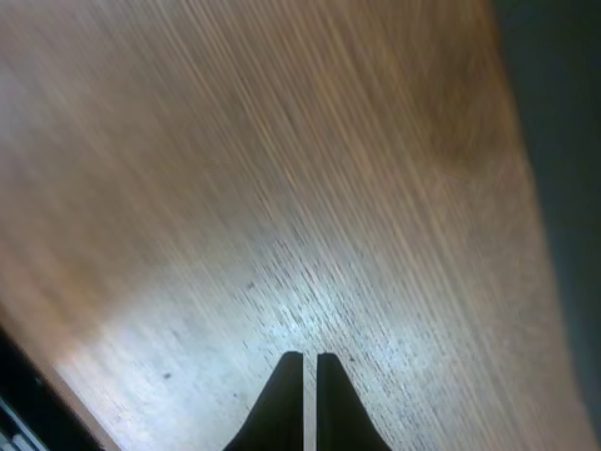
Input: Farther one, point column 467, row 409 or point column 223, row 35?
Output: The farther one is point column 467, row 409.
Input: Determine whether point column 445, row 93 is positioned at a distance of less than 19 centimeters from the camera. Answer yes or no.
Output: Yes.
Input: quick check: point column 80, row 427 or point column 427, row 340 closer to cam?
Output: Point column 427, row 340, I think.
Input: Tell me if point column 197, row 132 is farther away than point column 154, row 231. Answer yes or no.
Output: No.
